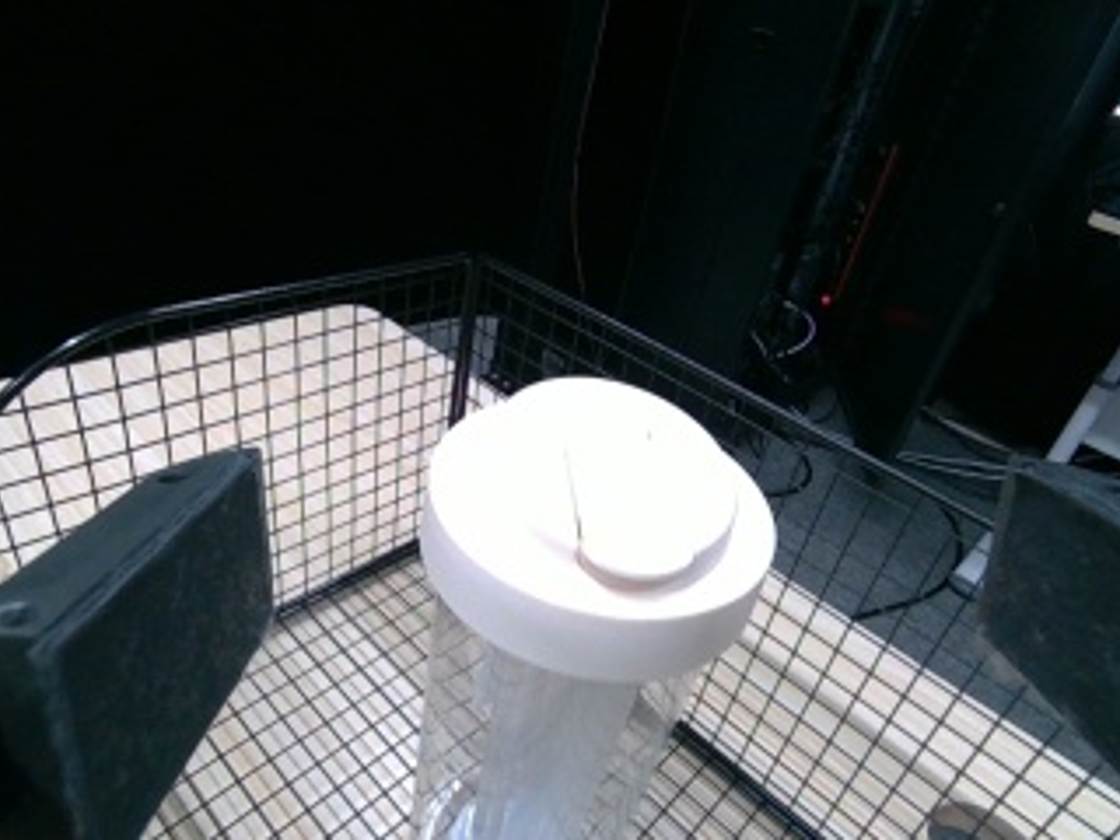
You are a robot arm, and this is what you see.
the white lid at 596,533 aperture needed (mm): 79
